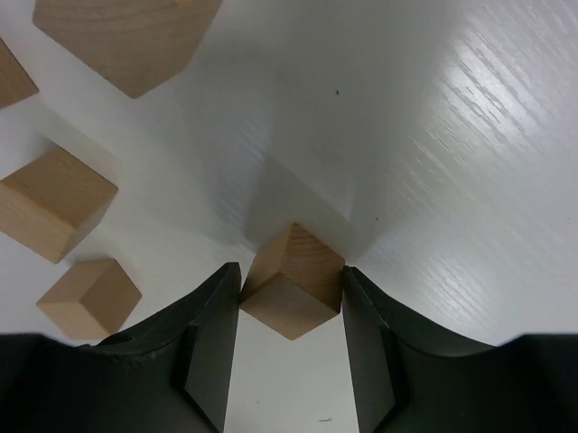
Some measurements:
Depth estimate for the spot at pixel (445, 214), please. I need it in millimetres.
The camera is 131 mm from the spot at pixel (445, 214).
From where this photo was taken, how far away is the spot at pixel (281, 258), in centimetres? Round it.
Somewhere near 13 cm.
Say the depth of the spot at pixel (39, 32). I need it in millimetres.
Depth: 119 mm.
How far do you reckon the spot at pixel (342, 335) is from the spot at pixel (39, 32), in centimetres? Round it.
18 cm or so.
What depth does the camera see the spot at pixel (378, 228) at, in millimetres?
I'd say 141 mm.
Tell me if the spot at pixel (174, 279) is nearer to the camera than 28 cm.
Yep
